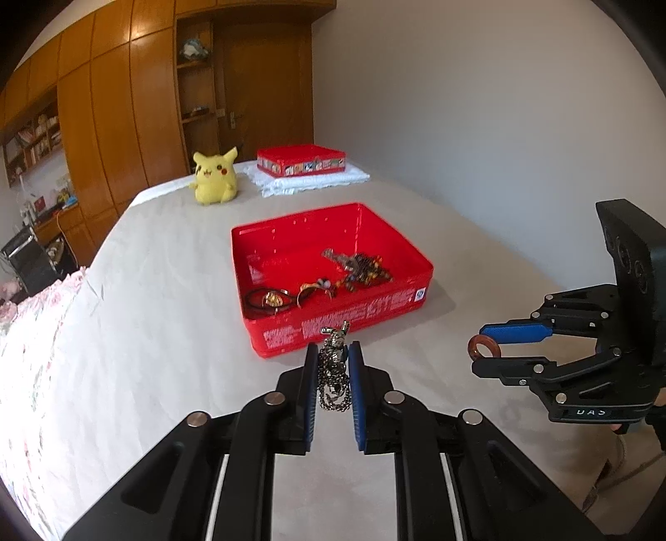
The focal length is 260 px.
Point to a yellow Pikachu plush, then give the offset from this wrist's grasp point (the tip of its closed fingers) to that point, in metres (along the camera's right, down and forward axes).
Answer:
[214, 177], offset (-0.312, -0.314, 0.451)

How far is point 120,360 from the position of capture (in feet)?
0.859

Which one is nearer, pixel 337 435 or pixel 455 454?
pixel 455 454

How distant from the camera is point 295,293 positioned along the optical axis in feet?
1.233

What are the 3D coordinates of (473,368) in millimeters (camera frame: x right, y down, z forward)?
(96, 58, 149)

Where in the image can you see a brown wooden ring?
(483,348)

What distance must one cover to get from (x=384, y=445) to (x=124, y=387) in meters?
0.347

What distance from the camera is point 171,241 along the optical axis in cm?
49.9

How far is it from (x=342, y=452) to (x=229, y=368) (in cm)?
16.1

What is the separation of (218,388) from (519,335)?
300 millimetres

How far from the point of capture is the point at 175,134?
1.446 metres

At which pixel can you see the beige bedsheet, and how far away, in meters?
(167,312), 0.336 meters

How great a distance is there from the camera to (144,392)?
0.233 m

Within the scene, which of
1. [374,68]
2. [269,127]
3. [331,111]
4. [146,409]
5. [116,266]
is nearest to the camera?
[146,409]

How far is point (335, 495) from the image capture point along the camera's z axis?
0.172 m

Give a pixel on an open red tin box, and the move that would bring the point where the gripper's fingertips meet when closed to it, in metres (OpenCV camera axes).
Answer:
(258,250), offset (-0.135, -0.094, 0.316)

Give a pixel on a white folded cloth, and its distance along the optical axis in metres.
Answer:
[312,181], 0.706 metres

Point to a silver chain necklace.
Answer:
(333, 375)

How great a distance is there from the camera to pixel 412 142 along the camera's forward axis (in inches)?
51.06

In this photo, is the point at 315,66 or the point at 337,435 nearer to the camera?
the point at 337,435

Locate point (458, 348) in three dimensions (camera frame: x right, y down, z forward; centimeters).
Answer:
(16.3, 8.5, 29.4)

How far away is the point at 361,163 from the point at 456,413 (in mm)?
1971

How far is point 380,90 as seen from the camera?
132.5cm
